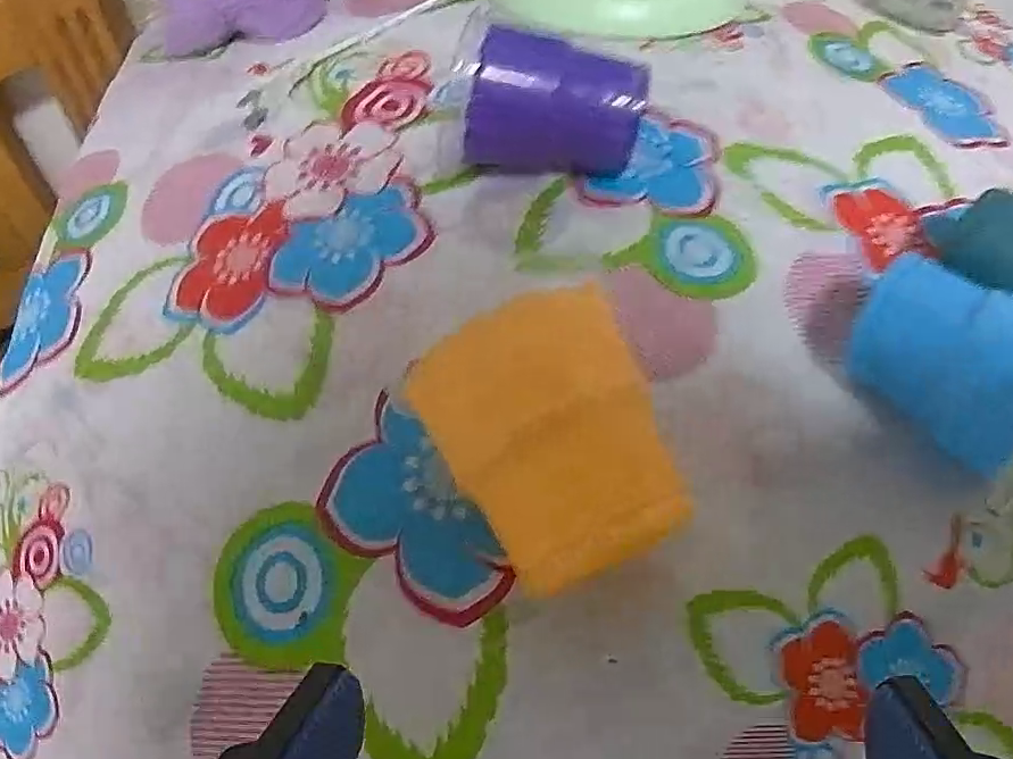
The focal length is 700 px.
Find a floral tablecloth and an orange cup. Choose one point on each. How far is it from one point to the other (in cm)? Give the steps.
Floral tablecloth: at (714, 506), depth ~ 23.2 cm
Orange cup: at (546, 426), depth ~ 17.5 cm
Offset across the image ~ 5.6 cm
Depth offset = 23.2 - 17.5 = 5.7 cm
Total distance = sqrt(offset across the image**2 + depth offset**2) = sqrt(5.6**2 + 5.7**2) = 8.0 cm
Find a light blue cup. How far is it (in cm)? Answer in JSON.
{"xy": [953, 361], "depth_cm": 20.6}
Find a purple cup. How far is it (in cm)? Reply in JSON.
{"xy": [550, 99], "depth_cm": 24.8}
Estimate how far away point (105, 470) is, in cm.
22.0
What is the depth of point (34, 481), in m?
0.215
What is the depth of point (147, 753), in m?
0.181
